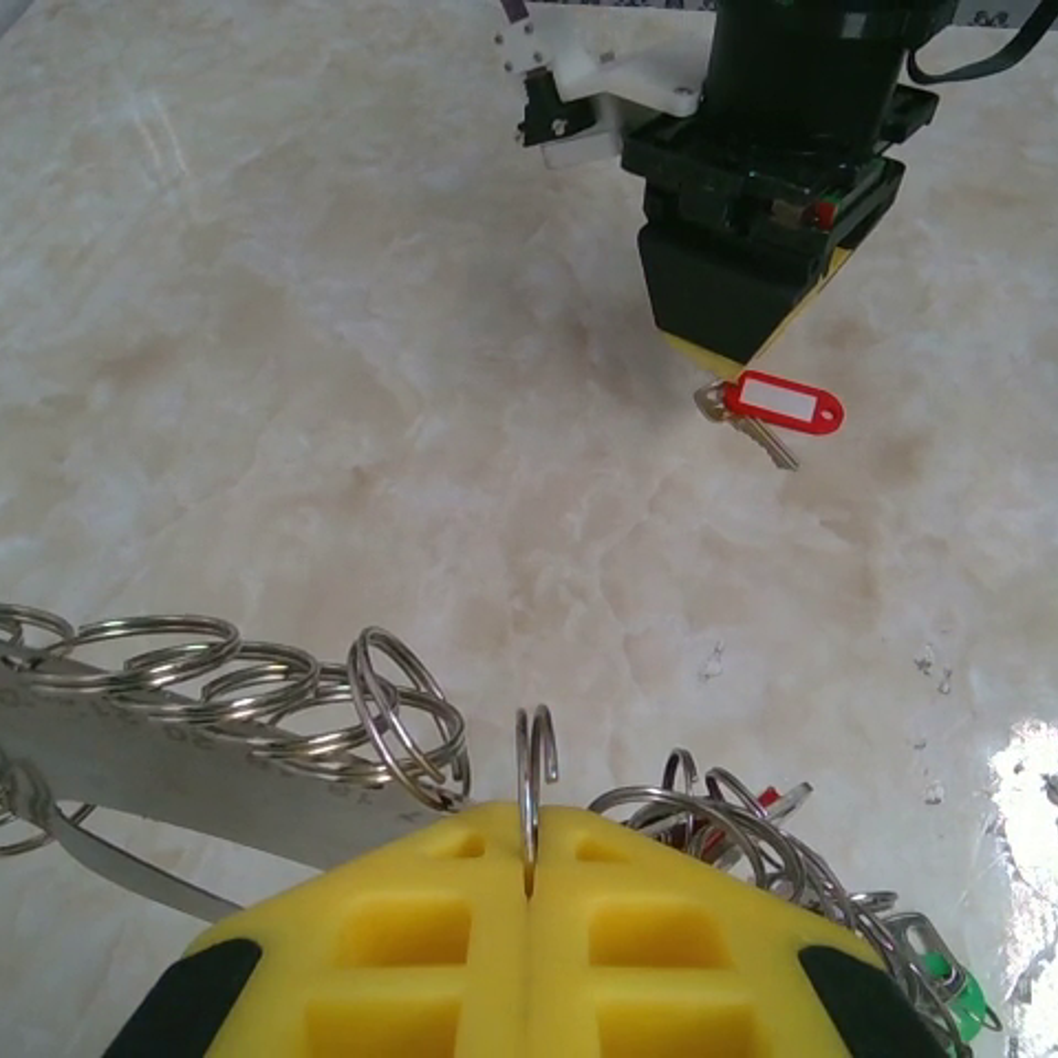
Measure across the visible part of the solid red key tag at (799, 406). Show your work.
True size ≈ 4.9 cm
Endpoints: (726, 387), (843, 419)
Size in the image = sqrt((843 - 726)^2 + (419 - 387)^2) = 121 px
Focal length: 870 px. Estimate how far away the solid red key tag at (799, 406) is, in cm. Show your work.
Depth = focal length * true size / size in the image = 870 * 4.9 / 121 = 35.2 cm
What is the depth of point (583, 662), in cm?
29.9
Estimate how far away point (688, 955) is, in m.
0.073
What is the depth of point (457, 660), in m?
0.302
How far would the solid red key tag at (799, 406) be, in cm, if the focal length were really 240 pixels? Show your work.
Depth = focal length * true size / size in the image = 240 * 4.9 / 121 = 9.7 cm
